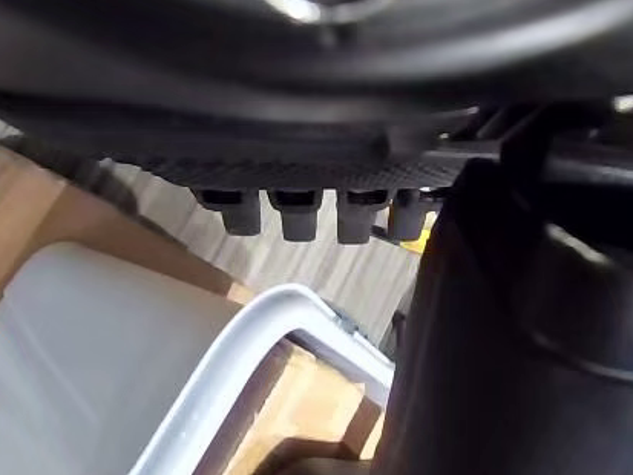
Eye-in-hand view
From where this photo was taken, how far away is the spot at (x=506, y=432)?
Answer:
2.0 in
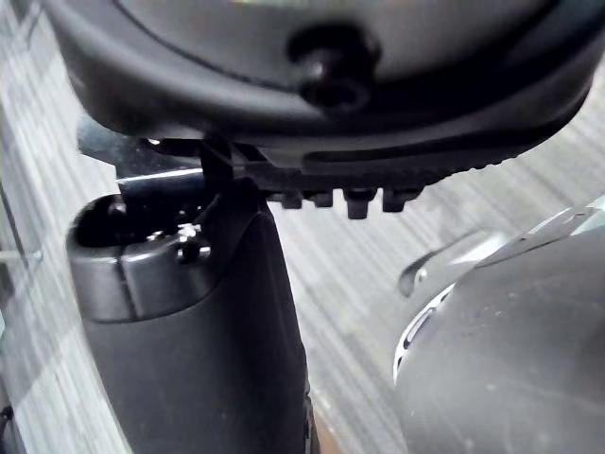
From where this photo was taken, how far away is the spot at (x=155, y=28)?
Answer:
1.7 in
